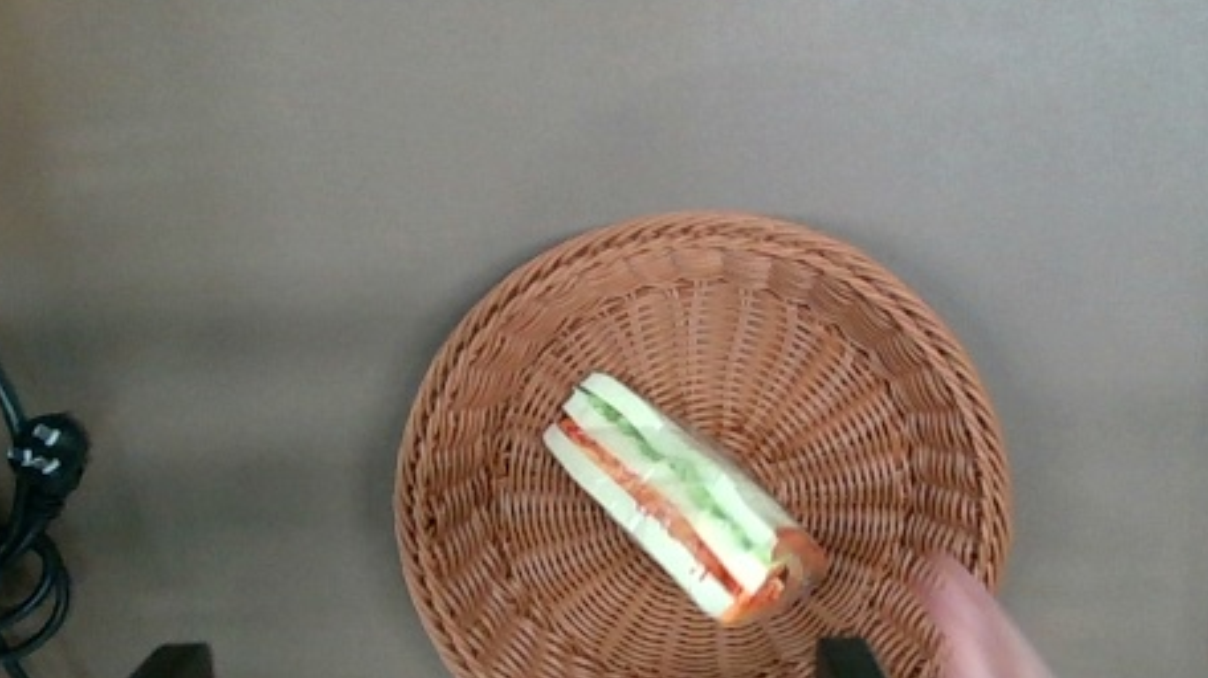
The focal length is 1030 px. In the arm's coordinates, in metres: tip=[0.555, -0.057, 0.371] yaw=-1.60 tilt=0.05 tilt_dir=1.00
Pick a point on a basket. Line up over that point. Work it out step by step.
Basket: at (764, 332)
Going straight down, the gripper lands at: (646, 316)
Error right in the picture ≈ 0.059 m
Error up in the picture ≈ -0.008 m
Picture right, in the arm's axes = (cos(yaw), sin(yaw)) = (cos(-1.60), sin(-1.60)) = (-0.029, -1.000)
Picture up, in the arm's axes = (-sin(yaw), cos(yaw)) = (1.000, -0.029)
Move = error right × picture right + error up × picture up = 0.059 × (-0.029, -1.000) + (-0.008) × (1.000, -0.029) = (-0.010, -0.059) m
Goal = tip + move = (0.555, -0.057) + (-0.010, -0.059) = (0.545, -0.116) m
Distance to move = √((-0.010)² + (-0.059)²) = 0.060 m
Lined up to begin with (within 0.02 m)? 0.060 ≥ 0.02, so no
